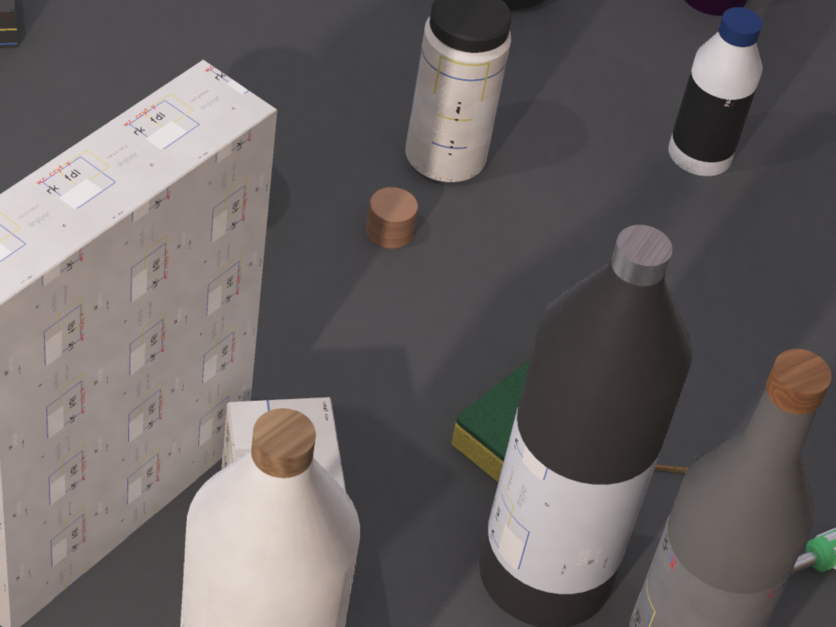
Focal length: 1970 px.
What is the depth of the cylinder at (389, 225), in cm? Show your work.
Physical size ≈ 4.4 cm
Opposite edges: (386, 247), (396, 188)
Size in pixels = √((396 - 386)² + (247 - 188)²) = 60 px
Distance from the camera = focal length × physical size / size in pixels = 1970 × 4.4 / 60 = 144.5 cm
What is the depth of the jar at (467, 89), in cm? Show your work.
Physical size ≈ 6.1 cm
Opposite edges: (416, 81), (499, 95)
Size in pixels = √((499 - 416)² + (95 - 81)²) = 84 px
Distance from the camera = focal length × physical size / size in pixels = 1970 × 6.1 / 84 = 143.1 cm
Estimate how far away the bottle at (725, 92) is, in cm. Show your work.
Physical size ≈ 5.0 cm
Opposite edges: (688, 80), (751, 101)
Size in pixels = √((751 - 688)² + (101 - 80)²) = 66 px
Distance from the camera = focal length × physical size / size in pixels = 1970 × 5.0 / 66 = 149.2 cm
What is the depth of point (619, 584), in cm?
128.1
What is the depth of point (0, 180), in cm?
145.0
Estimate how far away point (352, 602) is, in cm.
124.8
